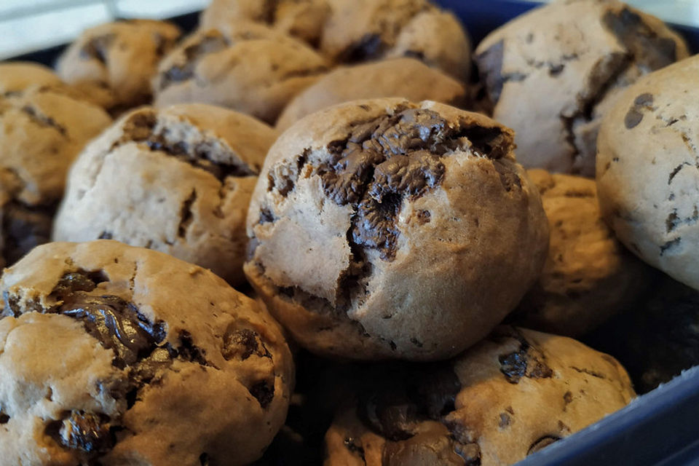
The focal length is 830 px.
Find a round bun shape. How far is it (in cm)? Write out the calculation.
Position in the image: (392, 229)
Edges: (250, 240), (545, 218)
Size in pixels = sqrt((545 - 250)^2 + (240 - 218)^2) = 296 px
True size ≈ 6.2 cm
Distance = focal length * true size / size in pixels = 830 * 6.2 / 296 = 17.4 cm
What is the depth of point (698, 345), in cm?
19.6
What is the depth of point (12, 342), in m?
0.152
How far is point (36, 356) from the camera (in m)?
0.150
